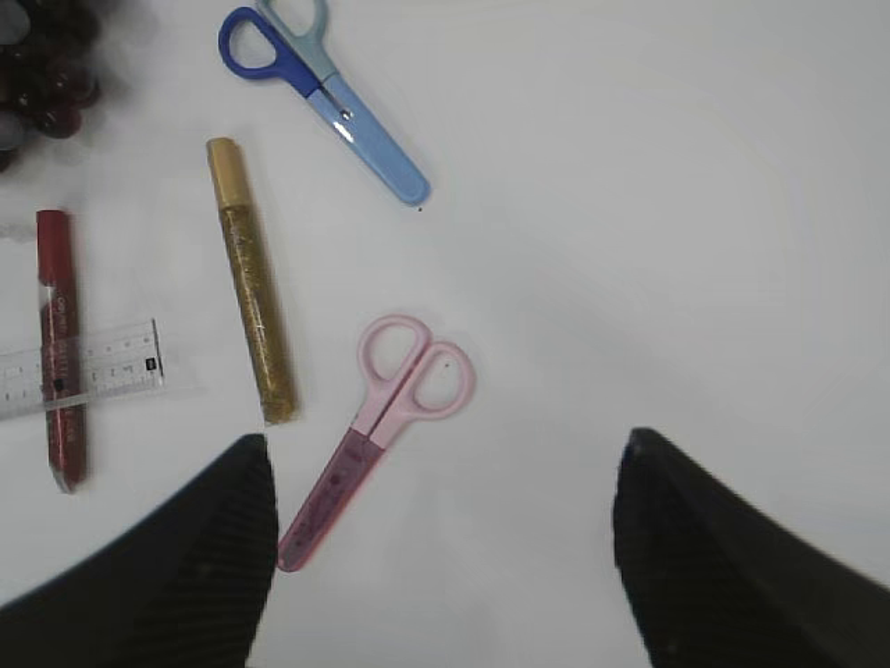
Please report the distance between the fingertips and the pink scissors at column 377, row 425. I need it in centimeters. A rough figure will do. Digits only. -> 18
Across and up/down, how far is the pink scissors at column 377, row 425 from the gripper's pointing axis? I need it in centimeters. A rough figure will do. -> left 3 and down 10
